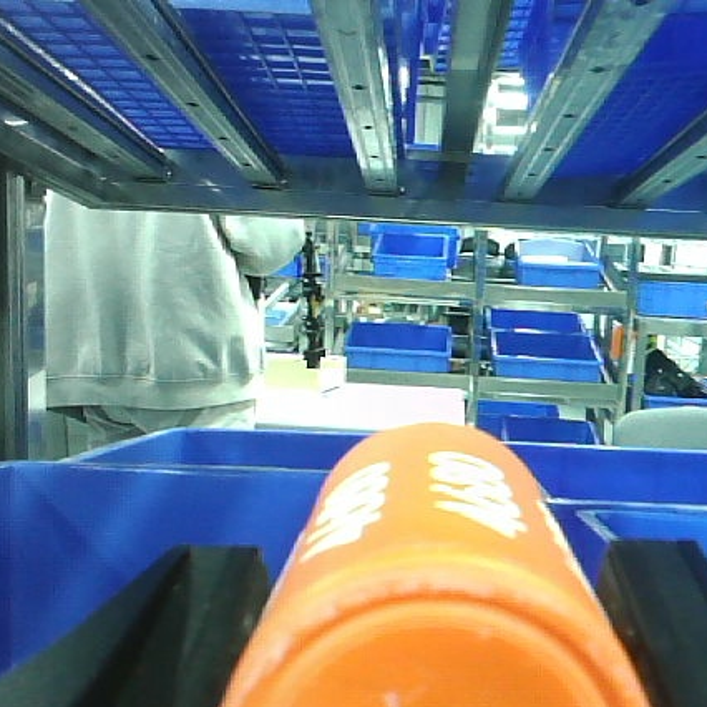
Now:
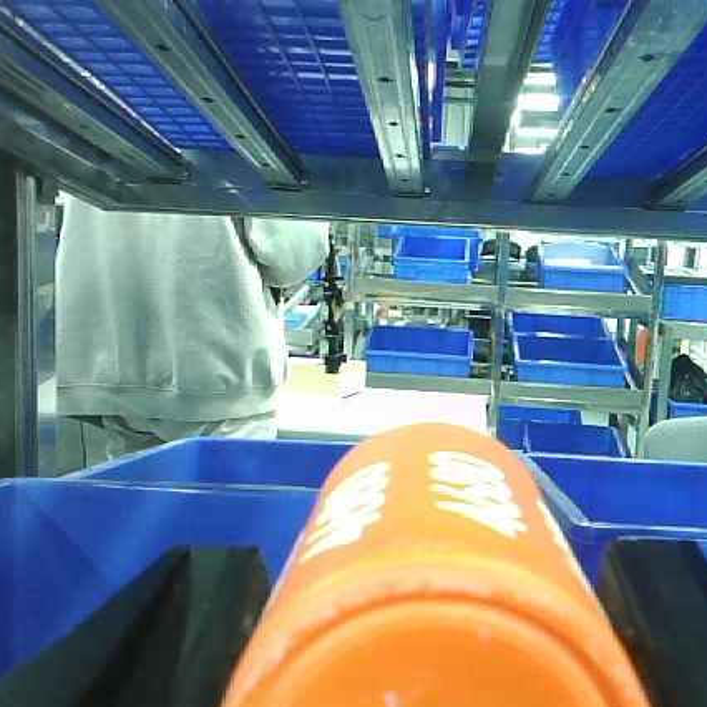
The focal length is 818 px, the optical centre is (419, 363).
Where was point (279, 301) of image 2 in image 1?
[259, 297]
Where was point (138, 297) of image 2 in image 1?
[119, 289]
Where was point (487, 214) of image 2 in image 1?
[459, 212]
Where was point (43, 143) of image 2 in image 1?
[32, 143]
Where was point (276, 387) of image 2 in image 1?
[252, 376]
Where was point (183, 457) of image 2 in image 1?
[169, 445]
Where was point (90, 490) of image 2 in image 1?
[84, 472]
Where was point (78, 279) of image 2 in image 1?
[63, 273]
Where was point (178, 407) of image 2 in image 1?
[156, 395]
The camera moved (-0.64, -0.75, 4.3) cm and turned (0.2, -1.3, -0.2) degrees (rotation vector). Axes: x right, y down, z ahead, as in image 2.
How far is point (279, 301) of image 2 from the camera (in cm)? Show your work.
In image 1: (259, 297)
Lens distortion: small
Corrected for the turn = (259, 297) rotated by (-0.2, 1.3, 0.2) degrees = (278, 300)
Shift in x = 278 - 279 = -1 px, too small to triangulate
Depth ≈ 159.6 cm
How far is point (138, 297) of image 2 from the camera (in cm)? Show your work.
In image 1: (119, 289)
Lens distortion: small
Corrected for the turn = (119, 289) rotated by (-0.2, 1.3, 0.2) degrees = (140, 291)
Shift in y = 291 - 297 = -6 px, too small to triangulate
Depth ≈ 146.2 cm
